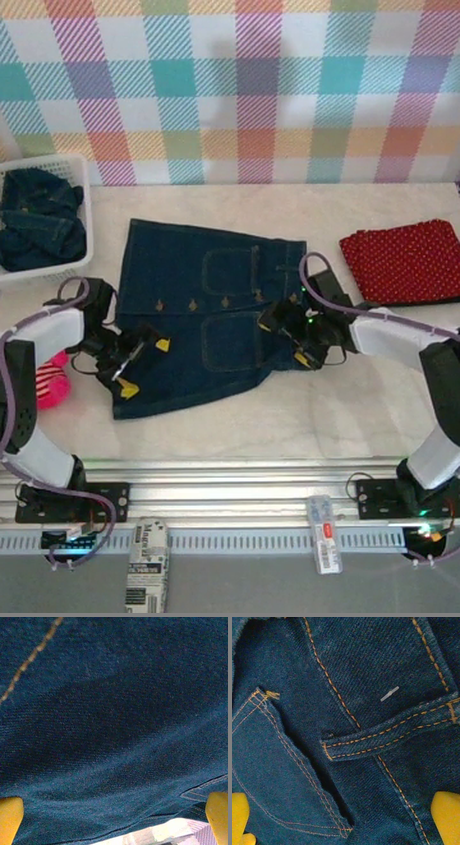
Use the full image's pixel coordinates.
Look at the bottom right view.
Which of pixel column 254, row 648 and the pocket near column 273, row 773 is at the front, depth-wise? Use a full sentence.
Between pixel column 254, row 648 and the pocket near column 273, row 773, the lens is nearest to pixel column 254, row 648.

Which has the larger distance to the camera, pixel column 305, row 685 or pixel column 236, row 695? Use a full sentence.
Between pixel column 236, row 695 and pixel column 305, row 685, the one that lies farther from the camera is pixel column 236, row 695.

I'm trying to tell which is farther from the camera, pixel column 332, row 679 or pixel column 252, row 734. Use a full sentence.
As for pixel column 332, row 679 and pixel column 252, row 734, the farther away is pixel column 252, row 734.

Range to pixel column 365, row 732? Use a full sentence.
The depth of pixel column 365, row 732 is 0.10 metres.

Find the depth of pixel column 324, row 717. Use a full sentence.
From the viewpoint of this photo, pixel column 324, row 717 is 0.11 metres away.

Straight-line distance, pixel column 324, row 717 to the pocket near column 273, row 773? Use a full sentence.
The pocket near column 273, row 773 lies at a distance from pixel column 324, row 717 of about 0.09 metres.

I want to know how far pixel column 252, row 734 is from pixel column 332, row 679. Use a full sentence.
The Euclidean distance from pixel column 252, row 734 to pixel column 332, row 679 measures 0.10 metres.

